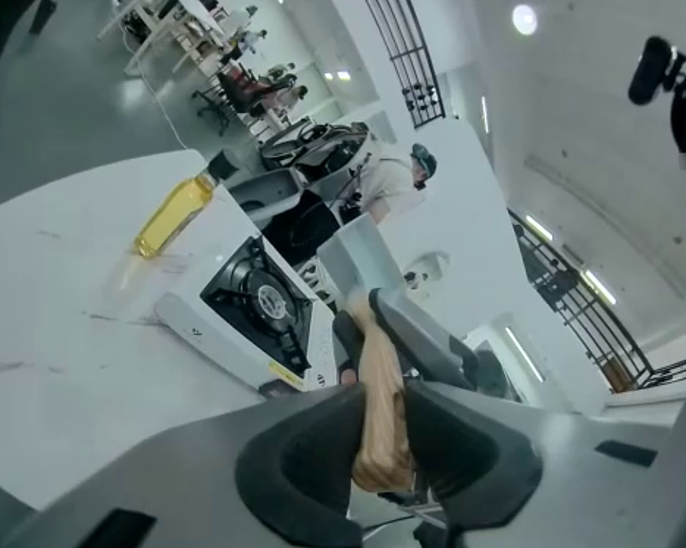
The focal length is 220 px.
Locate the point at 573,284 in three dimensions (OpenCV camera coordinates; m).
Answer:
(4.094, 0.168, 2.701)

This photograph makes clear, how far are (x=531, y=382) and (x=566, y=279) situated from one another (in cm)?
205.2

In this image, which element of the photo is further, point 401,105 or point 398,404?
point 401,105

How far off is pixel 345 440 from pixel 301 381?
317mm

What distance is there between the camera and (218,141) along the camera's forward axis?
2.375m

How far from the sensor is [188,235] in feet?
1.329

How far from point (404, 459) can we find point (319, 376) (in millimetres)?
366

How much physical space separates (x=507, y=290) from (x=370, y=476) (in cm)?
244.4

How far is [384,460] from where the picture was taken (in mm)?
73

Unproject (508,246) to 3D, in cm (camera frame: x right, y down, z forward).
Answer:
(182.1, -32.5, 202.7)

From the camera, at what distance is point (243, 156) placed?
9.306 feet

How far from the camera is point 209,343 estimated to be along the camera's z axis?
288 mm

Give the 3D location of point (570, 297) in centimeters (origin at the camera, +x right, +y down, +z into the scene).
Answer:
(396.3, 40.6, 266.8)

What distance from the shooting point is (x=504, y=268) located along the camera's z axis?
196.8 cm

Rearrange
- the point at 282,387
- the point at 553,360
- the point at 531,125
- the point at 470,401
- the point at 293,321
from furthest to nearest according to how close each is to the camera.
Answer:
the point at 531,125
the point at 553,360
the point at 293,321
the point at 282,387
the point at 470,401

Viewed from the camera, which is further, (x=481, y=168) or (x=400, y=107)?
(x=400, y=107)

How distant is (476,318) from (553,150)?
16.964 feet

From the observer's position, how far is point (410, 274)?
8.126 ft

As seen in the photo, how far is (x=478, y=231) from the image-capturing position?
2.286 metres

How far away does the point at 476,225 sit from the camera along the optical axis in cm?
233.1

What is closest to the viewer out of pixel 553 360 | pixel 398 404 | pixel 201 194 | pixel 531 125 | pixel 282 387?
pixel 398 404

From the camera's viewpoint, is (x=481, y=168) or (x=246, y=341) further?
(x=481, y=168)

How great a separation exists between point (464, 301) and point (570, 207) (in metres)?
5.108
